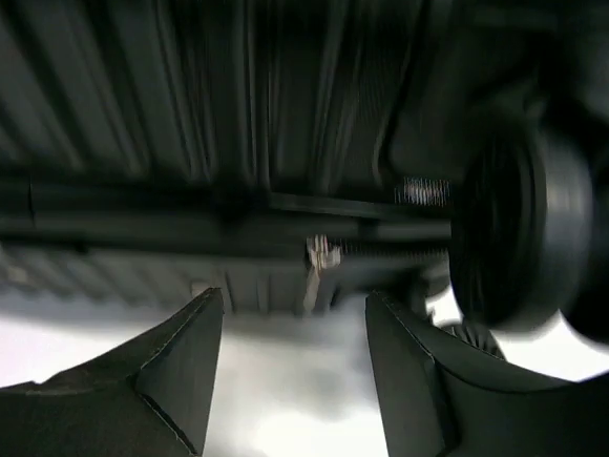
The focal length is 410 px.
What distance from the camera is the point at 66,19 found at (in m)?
0.115

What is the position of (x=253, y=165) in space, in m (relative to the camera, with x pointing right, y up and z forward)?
(-0.019, 0.023, 0.153)

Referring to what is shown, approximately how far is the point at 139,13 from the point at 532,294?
0.422 feet

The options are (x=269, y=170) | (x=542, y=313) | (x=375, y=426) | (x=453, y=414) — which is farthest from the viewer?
(x=375, y=426)

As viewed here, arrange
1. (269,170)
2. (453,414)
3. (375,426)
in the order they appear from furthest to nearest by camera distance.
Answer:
(375,426)
(269,170)
(453,414)

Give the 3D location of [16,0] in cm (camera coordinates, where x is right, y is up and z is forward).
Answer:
(-7.7, 6.1, 11.2)

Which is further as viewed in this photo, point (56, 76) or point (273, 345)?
point (273, 345)

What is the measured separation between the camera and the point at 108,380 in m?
0.070

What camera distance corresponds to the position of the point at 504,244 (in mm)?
116

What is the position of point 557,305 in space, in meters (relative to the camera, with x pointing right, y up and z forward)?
(0.065, -0.020, 0.106)

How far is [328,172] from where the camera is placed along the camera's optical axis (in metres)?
0.154

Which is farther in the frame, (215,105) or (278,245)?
(278,245)

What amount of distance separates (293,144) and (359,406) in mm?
166

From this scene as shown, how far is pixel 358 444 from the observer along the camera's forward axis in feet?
0.739

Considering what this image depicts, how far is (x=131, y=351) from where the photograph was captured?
0.089 metres

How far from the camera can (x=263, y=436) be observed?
226mm

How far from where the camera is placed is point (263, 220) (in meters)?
0.171

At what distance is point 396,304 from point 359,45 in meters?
0.075

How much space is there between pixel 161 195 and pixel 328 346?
14.5cm

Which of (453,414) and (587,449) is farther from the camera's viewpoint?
(453,414)

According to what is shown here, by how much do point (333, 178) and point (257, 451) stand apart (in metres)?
0.159

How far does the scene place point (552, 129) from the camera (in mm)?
107

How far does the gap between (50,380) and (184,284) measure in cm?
15.4
